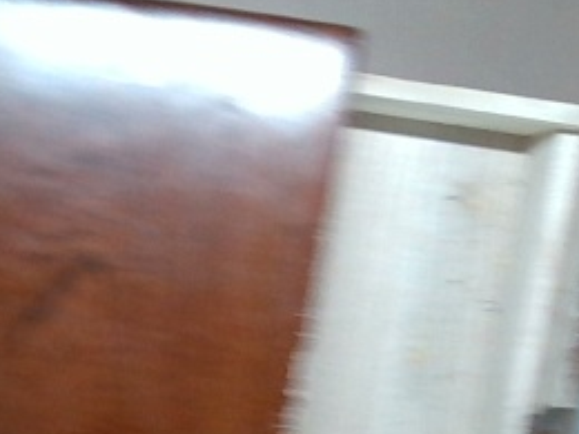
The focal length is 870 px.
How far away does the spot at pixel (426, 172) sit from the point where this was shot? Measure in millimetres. roughly 480 millimeters
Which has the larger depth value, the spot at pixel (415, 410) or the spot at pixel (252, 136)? the spot at pixel (415, 410)
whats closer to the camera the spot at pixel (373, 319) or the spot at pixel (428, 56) the spot at pixel (373, 319)
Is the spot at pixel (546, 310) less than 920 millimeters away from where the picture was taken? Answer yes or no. yes
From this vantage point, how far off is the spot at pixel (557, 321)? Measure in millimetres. roughly 435 millimeters
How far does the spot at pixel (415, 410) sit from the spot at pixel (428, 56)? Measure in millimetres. roughly 245 millimeters
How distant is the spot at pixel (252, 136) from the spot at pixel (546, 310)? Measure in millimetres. roughly 172 millimeters
